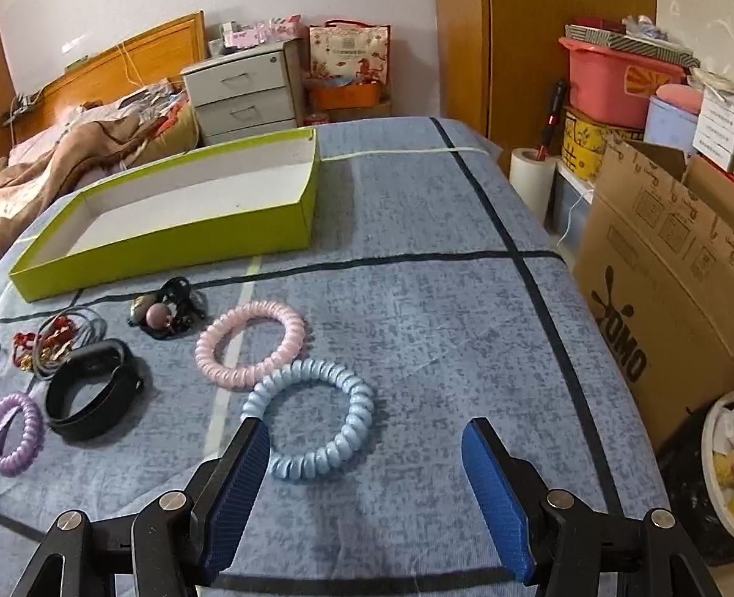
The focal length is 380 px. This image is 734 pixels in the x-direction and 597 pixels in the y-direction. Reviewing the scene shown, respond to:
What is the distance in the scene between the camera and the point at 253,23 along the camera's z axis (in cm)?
134.6

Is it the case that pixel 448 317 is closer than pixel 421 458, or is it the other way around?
pixel 421 458

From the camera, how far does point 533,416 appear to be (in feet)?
0.441

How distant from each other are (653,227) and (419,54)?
146.8 cm

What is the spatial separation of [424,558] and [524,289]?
5.57 inches

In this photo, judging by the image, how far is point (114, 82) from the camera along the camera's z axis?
135.6 cm

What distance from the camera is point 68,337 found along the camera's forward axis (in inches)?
7.65

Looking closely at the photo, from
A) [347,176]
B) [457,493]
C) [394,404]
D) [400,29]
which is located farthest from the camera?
[400,29]

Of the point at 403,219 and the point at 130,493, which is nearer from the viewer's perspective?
the point at 130,493

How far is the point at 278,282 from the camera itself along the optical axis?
20.9cm

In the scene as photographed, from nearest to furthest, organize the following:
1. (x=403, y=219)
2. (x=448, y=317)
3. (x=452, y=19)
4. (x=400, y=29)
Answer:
(x=448, y=317), (x=403, y=219), (x=452, y=19), (x=400, y=29)

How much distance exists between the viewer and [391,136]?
1.202ft

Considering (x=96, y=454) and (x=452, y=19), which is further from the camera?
(x=452, y=19)

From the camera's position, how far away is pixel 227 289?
0.210m

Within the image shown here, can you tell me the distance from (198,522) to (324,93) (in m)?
1.642

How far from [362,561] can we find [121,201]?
0.401m

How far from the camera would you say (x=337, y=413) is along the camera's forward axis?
147 millimetres

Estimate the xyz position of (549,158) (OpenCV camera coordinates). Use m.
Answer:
(0.528, -0.419, 0.957)

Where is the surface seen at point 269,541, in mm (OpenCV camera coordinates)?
(-34, 83, 108)

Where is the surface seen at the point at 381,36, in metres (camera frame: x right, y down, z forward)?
(0.064, -1.107, 1.306)

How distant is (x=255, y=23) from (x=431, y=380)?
186.1cm

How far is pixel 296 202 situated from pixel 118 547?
0.625 ft

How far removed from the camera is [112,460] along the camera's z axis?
13.2 cm
